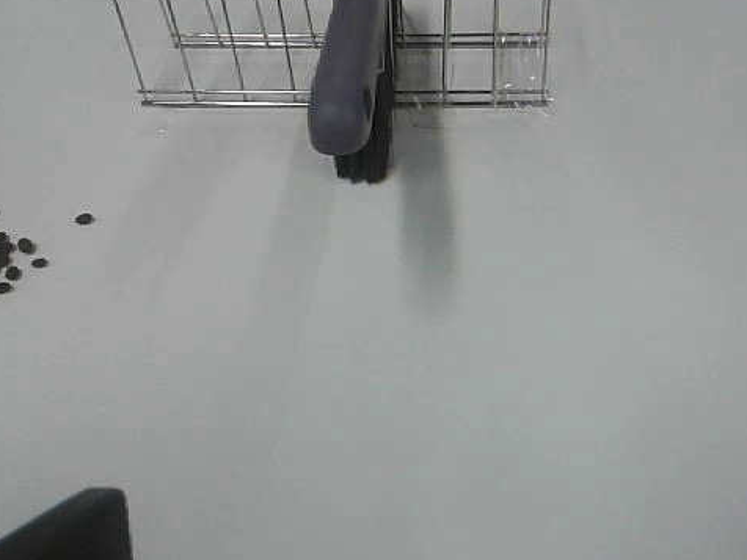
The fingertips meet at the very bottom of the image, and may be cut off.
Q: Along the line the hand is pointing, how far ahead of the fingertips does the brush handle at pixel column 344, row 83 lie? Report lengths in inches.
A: Counting only the direction the gripper points, the brush handle at pixel column 344, row 83 is ahead of the jaw tips by 10.9 inches.
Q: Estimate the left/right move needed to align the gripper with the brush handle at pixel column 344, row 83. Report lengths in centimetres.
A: I need to move sideways to line up with the brush handle at pixel column 344, row 83, and the move is 4.0 centimetres left.
